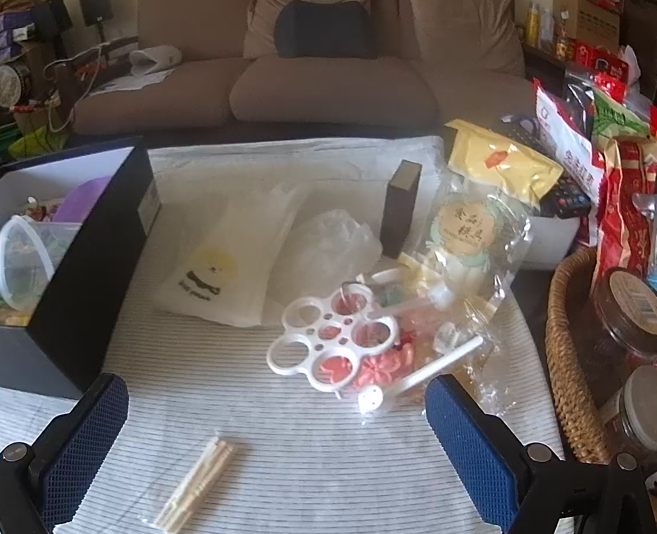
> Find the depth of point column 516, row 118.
44.7 centimetres
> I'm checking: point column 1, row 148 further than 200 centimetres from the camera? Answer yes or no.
no
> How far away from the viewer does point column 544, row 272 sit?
41.0 centimetres
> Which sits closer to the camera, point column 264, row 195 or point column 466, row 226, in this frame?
point column 466, row 226
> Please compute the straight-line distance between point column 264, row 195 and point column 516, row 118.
38.2 centimetres
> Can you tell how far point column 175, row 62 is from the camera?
118.1 centimetres
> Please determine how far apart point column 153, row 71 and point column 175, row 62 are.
11.1 centimetres
